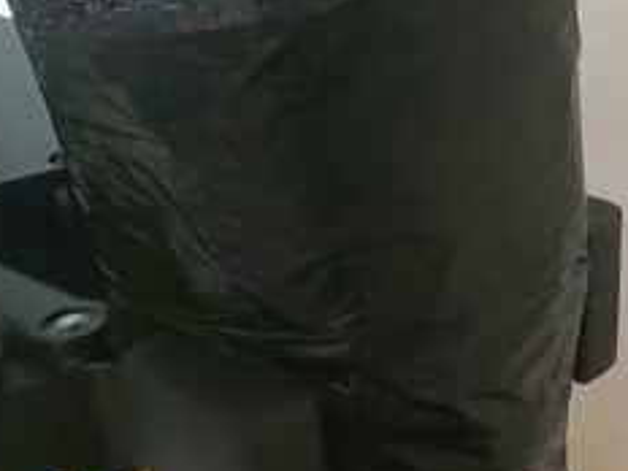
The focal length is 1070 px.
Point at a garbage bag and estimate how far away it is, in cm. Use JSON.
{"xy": [304, 47], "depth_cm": 7.7}
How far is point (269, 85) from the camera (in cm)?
7.9
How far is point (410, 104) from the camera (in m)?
0.081
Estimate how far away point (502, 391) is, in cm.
10.3
